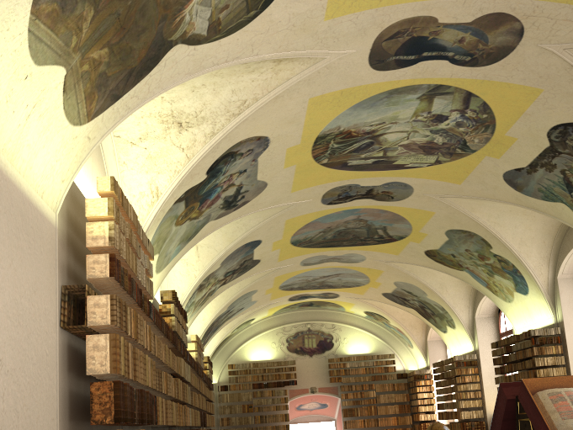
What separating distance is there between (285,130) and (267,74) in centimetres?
233

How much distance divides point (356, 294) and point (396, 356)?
6.09 m

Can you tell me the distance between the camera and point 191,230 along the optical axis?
15993mm

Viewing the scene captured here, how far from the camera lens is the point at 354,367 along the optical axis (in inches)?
1469

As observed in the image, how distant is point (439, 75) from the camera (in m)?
13.3

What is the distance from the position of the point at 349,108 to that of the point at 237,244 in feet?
24.3

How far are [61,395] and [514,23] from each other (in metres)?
8.47

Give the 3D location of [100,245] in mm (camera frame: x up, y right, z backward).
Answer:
(-364, -2210, -8903)

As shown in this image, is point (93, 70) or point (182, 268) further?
point (182, 268)

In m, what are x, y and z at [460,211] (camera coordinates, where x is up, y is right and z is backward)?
(0.09, 4.74, -20.28)

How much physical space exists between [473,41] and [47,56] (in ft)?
24.7

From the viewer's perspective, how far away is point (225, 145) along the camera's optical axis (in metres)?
13.2

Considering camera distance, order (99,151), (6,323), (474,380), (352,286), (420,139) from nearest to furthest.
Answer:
1. (6,323)
2. (99,151)
3. (420,139)
4. (474,380)
5. (352,286)

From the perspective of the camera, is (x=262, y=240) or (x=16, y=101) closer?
(x=16, y=101)

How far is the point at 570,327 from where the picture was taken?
20.9 m

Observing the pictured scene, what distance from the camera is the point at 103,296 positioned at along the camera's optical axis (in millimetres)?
8730

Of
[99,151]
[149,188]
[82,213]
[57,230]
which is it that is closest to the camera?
[57,230]

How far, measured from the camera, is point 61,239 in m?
9.00

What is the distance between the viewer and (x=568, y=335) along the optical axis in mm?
20797

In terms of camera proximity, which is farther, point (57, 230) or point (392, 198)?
point (392, 198)

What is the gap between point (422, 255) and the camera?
25184 millimetres

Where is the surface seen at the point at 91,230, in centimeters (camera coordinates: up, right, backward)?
(-18, -233, -894)

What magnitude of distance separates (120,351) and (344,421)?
1148 inches
